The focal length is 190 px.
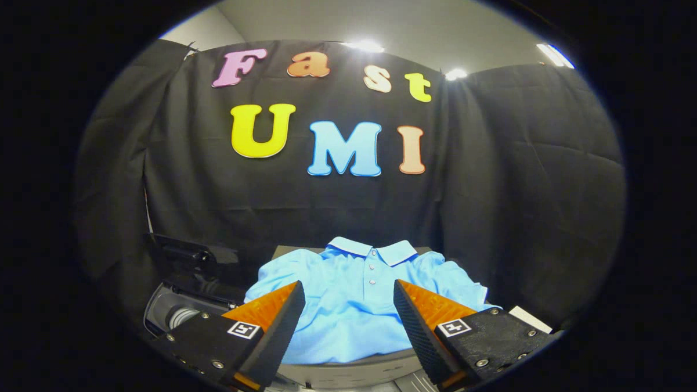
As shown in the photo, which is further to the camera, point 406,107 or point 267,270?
point 406,107

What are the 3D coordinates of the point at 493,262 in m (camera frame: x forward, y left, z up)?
(0.676, -0.711, -0.362)

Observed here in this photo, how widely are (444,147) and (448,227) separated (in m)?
0.56

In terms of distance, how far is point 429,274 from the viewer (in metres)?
0.27

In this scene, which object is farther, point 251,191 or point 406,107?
point 406,107

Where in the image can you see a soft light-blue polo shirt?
[353, 302]

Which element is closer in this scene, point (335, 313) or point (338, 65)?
point (335, 313)

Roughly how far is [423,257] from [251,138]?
88.5cm

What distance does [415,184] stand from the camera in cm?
100.2

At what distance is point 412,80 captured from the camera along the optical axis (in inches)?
37.50

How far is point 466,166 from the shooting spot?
0.90 meters

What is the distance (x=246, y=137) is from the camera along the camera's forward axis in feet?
2.54

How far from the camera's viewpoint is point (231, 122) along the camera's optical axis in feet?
2.39

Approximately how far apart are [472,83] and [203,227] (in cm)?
185.6

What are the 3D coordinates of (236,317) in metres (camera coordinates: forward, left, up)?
(0.074, 0.067, -0.080)

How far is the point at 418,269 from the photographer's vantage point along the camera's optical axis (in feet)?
0.95

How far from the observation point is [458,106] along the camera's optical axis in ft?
3.15

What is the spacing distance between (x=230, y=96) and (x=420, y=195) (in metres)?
1.20
